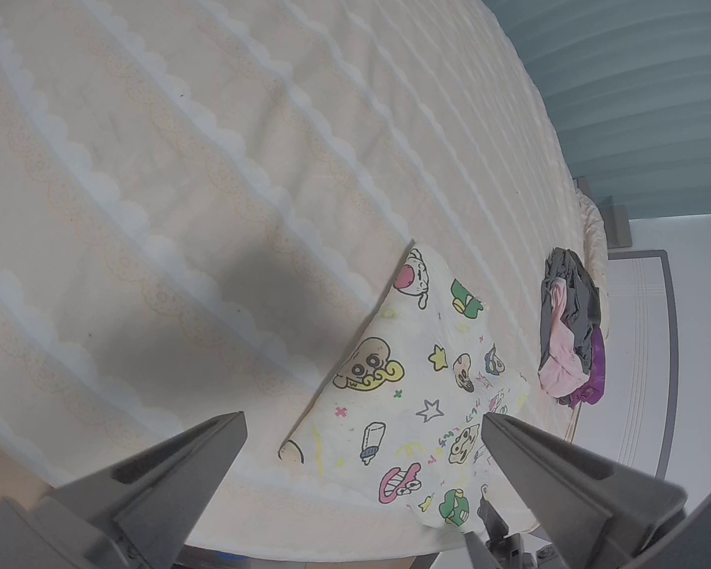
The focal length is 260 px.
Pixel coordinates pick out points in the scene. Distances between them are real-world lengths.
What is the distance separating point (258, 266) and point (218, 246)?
0.028m

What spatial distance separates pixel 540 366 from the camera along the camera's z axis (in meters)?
0.483

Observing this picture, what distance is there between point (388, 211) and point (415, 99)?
0.527ft

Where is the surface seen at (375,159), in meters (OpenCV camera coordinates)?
(0.018, -0.113, 0.221)

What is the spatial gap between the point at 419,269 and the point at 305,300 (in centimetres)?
9.7

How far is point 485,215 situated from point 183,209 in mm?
354

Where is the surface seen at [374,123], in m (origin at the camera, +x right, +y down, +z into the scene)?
(0.017, -0.153, 0.223)

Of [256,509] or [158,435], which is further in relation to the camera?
[256,509]

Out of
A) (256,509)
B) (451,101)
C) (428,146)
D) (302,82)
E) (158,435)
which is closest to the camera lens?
(158,435)

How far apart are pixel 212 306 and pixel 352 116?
0.193 metres

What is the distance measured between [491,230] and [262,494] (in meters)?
0.403

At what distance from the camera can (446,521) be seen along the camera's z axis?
213 millimetres

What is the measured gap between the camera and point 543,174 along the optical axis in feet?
1.917

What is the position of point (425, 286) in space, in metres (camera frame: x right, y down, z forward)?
(0.057, 0.001, 0.206)

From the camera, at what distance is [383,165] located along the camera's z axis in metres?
0.227

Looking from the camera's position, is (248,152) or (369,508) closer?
(248,152)

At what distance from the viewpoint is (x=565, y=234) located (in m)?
0.680

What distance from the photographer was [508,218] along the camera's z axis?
38.9cm

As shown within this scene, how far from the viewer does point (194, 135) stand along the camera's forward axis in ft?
0.442

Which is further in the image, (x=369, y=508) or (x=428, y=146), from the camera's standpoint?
(x=428, y=146)

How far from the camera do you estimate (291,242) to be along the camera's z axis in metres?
0.173

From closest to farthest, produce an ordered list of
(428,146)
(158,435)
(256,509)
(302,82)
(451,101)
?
(158,435)
(256,509)
(302,82)
(428,146)
(451,101)

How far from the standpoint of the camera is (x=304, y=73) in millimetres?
180
